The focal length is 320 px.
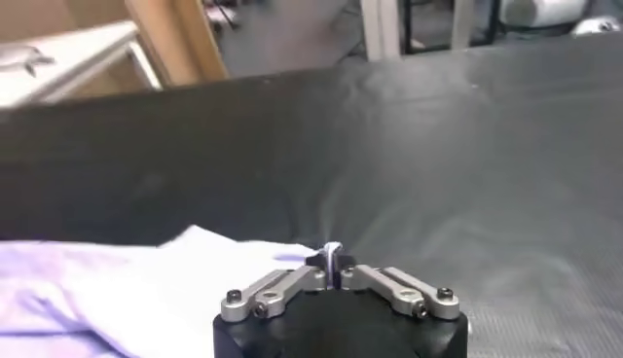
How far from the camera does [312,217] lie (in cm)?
27.5

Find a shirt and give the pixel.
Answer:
(332, 255)

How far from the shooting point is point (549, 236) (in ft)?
0.716

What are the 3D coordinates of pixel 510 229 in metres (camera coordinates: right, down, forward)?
(0.141, 0.032, 0.229)

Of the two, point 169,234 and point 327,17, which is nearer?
point 169,234

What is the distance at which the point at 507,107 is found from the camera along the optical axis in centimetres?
32.8

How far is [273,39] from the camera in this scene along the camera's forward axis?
10.432 feet

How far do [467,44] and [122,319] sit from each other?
4.666 feet

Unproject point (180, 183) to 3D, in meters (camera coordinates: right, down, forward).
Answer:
(-0.145, -0.001, 0.349)

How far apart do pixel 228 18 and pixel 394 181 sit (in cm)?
416.0

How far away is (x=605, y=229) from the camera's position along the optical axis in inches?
8.43

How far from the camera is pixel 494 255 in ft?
0.710

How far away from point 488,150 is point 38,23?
259.8 centimetres

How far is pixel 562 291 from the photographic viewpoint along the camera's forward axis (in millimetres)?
191

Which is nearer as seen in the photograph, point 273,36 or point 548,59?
point 548,59

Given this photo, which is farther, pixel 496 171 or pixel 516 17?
pixel 516 17

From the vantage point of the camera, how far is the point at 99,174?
1.292ft

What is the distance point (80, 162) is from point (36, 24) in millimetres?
2213
